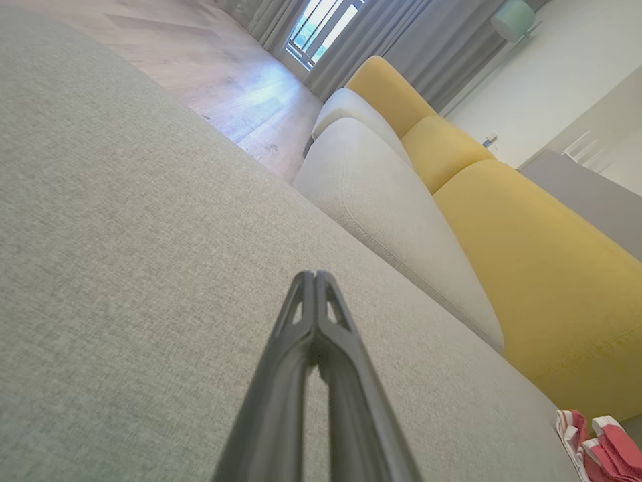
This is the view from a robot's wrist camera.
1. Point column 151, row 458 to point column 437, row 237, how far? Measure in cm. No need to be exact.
As the crow flies, point column 151, row 458 to point column 437, row 237 is 82 centimeters.
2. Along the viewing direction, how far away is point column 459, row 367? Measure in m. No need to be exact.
Measured from the camera, point column 459, row 367 is 0.35 meters away.
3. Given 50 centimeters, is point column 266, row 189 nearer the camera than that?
Yes.
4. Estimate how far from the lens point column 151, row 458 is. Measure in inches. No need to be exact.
From where the picture was taken, point column 151, row 458 is about 5 inches away.
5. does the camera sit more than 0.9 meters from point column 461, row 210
Yes.
